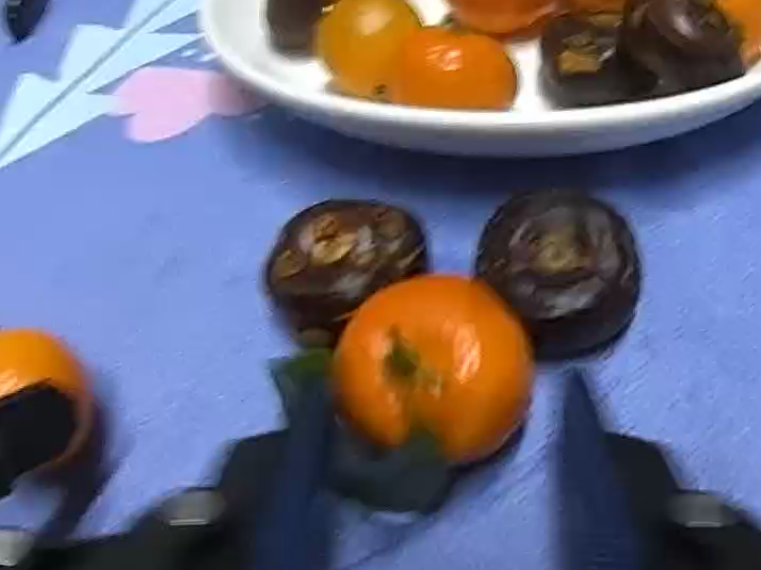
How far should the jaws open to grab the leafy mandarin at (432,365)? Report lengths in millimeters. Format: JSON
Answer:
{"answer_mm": 39}
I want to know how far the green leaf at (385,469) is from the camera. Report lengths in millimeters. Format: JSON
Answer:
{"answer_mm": 115}
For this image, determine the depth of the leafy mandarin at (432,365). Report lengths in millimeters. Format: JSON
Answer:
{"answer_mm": 119}
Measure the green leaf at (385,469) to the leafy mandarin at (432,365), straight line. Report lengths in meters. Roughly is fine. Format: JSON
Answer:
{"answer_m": 0.02}
